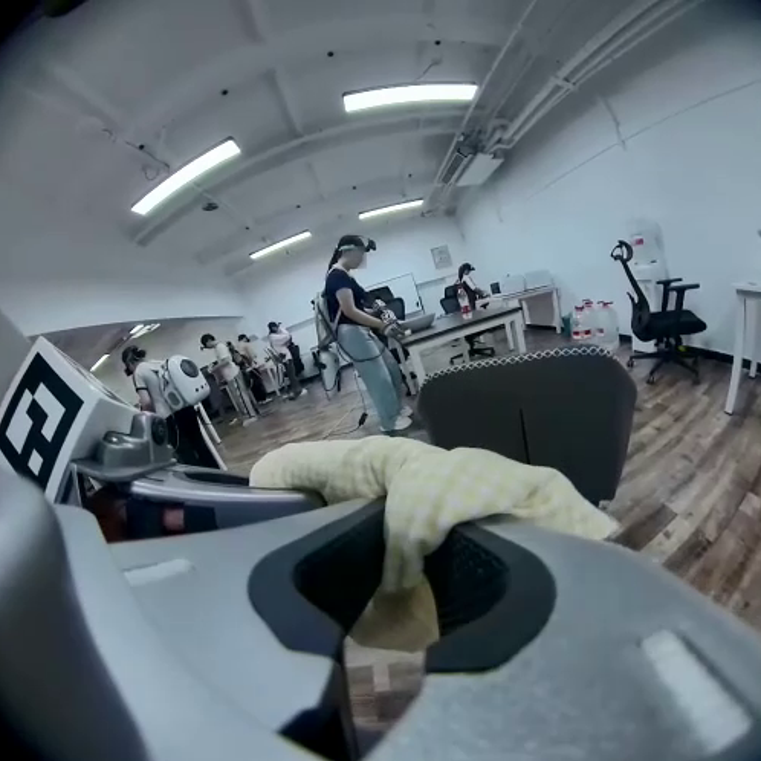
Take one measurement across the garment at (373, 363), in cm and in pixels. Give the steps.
Real span: about 77.0 cm
Opposite edges: (353, 324), (398, 413)
Span in the image = sqrt((398 - 353)^2 + (413 - 324)^2) = 100 px
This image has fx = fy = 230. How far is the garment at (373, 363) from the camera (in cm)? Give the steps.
Depth = focal length * real span / span in the image = 230 * 77.0 / 100 = 177.1 cm
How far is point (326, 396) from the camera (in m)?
3.473
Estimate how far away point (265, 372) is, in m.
4.796
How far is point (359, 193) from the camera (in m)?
3.435
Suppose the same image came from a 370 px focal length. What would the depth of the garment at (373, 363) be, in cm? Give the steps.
Depth = focal length * real span / span in the image = 370 * 77.0 / 100 = 284.9 cm
